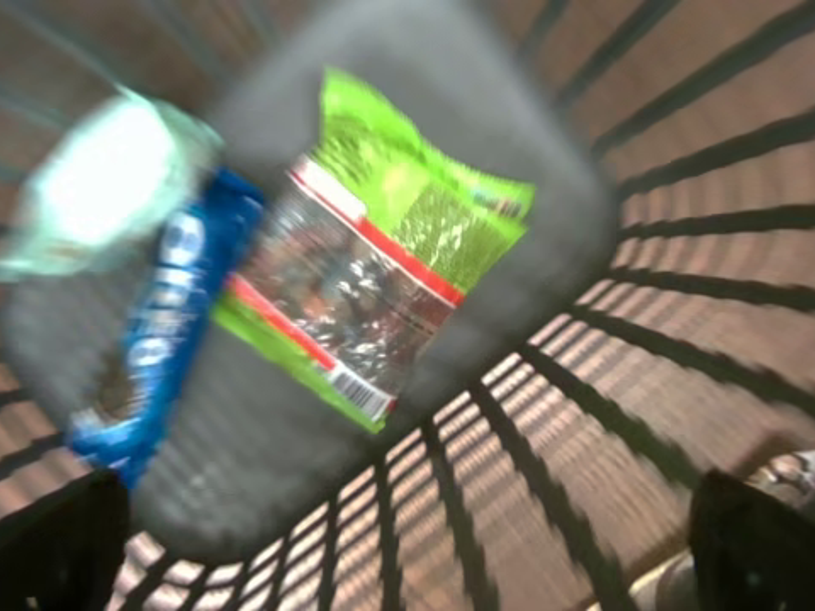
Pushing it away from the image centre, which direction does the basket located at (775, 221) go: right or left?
Right.
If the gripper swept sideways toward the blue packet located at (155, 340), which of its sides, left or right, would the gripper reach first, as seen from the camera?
Right.
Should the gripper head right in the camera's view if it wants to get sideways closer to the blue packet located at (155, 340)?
No.
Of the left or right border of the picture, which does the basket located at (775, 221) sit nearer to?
Right.
